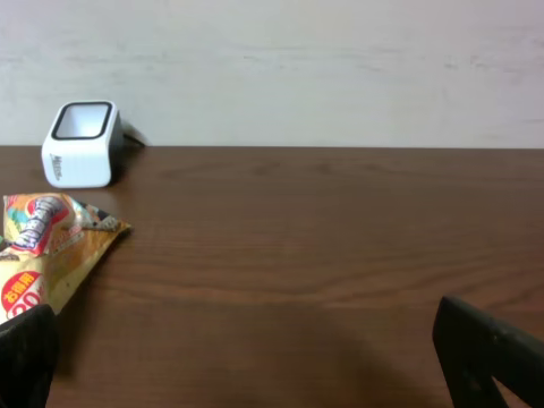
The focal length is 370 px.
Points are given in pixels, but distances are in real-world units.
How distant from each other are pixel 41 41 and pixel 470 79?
0.65 metres

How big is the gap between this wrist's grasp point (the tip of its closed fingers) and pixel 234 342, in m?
0.20

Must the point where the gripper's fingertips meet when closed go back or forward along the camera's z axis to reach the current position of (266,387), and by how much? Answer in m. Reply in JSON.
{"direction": "forward", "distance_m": 0.160}

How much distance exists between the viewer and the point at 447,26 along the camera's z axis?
540 mm

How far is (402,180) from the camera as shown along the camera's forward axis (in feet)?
1.71

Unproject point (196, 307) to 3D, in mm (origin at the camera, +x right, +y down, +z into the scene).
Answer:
(-65, 89, 311)

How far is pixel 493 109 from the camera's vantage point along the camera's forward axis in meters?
0.61

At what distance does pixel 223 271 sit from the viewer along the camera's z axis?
0.35 metres

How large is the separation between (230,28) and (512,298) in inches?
18.46

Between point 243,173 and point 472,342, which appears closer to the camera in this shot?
point 472,342

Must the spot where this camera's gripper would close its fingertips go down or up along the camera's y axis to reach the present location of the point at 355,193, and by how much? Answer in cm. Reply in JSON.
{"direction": "up", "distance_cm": 4.8}

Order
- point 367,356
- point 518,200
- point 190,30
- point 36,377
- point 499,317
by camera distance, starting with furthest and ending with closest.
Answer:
1. point 190,30
2. point 518,200
3. point 499,317
4. point 367,356
5. point 36,377

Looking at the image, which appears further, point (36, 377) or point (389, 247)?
point (389, 247)

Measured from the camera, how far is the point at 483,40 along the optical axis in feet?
1.81

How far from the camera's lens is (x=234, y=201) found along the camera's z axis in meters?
0.46

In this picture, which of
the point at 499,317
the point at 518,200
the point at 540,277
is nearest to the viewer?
the point at 499,317

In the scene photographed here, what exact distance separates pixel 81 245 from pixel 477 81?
0.59 m

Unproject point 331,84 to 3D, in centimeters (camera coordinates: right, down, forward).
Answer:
(9.0, -18.4, 57.3)

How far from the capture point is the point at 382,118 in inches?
23.79

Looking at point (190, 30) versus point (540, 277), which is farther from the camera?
point (190, 30)

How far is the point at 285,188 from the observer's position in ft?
1.62

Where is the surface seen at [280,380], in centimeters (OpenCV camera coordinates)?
(0.5, 12.4, 26.0)

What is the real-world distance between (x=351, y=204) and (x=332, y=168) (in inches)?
3.89

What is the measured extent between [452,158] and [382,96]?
143 mm

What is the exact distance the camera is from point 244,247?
1.258 ft

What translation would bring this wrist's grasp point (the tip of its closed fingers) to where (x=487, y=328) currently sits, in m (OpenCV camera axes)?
(0.053, -0.009, -0.015)

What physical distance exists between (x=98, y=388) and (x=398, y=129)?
55.2 centimetres
